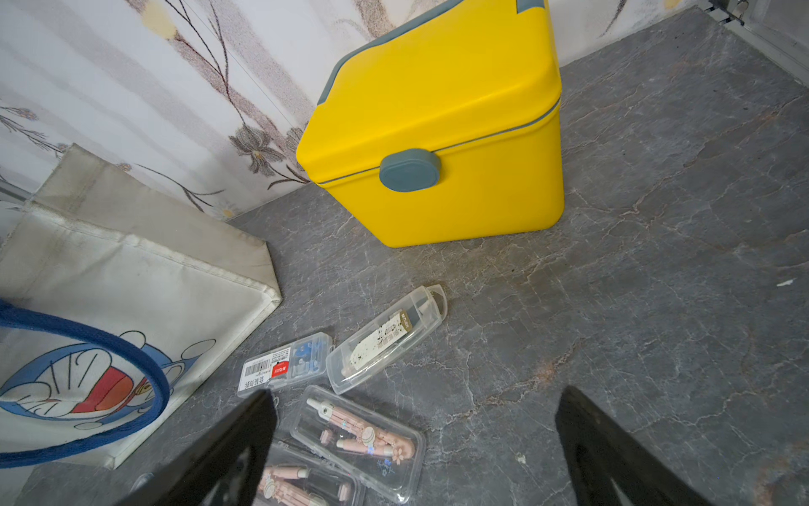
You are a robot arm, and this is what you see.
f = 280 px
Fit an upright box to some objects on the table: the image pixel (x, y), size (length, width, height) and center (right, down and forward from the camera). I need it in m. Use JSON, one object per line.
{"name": "clear plastic tray", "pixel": [383, 340], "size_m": [0.141, 0.044, 0.019], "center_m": [-0.019, 0.081, 0.287]}

